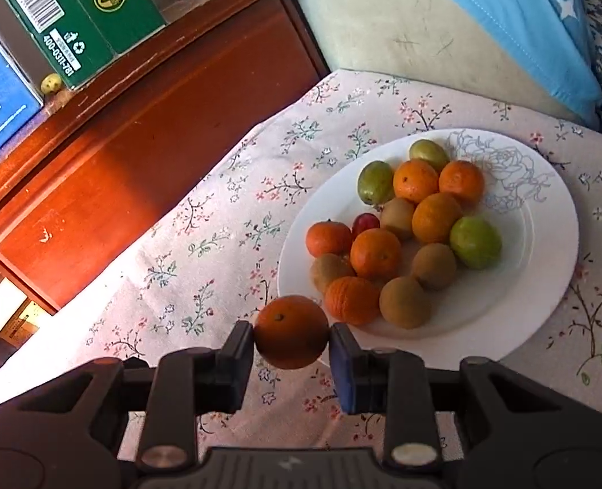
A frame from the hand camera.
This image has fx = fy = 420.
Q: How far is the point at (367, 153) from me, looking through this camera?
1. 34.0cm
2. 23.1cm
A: 1
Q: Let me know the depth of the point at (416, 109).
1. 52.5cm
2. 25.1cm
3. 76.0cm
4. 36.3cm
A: 4
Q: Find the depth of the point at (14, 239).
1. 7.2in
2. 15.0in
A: 2
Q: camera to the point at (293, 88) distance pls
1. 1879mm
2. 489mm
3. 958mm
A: 2
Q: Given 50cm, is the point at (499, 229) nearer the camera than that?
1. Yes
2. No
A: 1
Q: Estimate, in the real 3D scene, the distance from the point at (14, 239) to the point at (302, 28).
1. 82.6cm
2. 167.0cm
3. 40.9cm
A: 3
